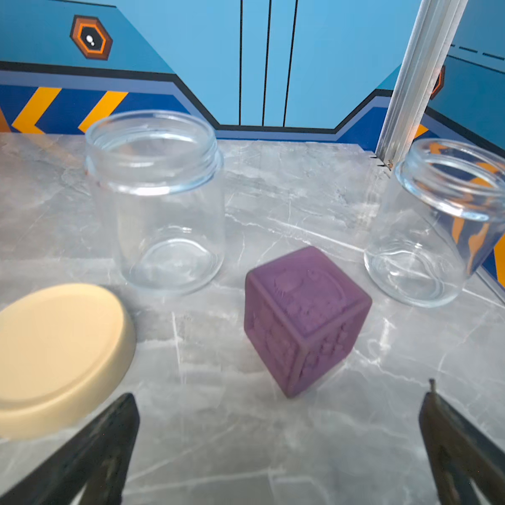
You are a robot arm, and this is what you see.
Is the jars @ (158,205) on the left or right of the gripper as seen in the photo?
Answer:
Left.
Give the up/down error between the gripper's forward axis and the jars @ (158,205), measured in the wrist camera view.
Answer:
Up 0.033 m.
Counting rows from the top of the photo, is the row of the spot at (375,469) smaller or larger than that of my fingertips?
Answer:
Larger.
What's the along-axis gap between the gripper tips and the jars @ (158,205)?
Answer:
0.097 m.
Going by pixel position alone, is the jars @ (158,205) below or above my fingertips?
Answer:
Above.
